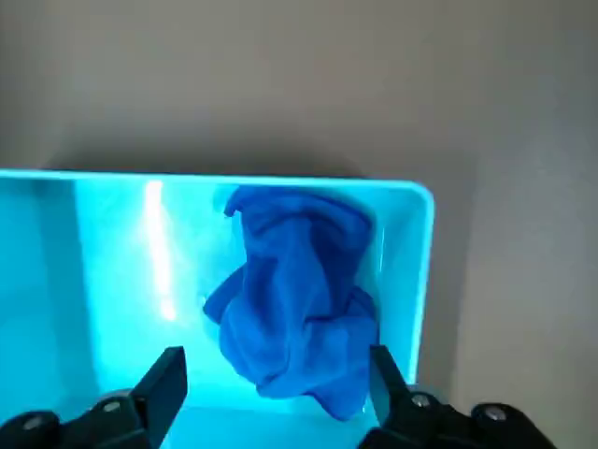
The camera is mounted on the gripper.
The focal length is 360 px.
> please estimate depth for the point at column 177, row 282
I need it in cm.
About 32.0 centimetres
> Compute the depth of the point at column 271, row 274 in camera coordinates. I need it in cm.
About 26.4 centimetres
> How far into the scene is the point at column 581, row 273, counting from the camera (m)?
About 0.296 metres
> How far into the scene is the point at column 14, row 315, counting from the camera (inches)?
About 11.3 inches
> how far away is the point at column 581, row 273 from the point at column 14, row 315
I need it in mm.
About 462 millimetres
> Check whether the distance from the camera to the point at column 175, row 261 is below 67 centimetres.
Yes
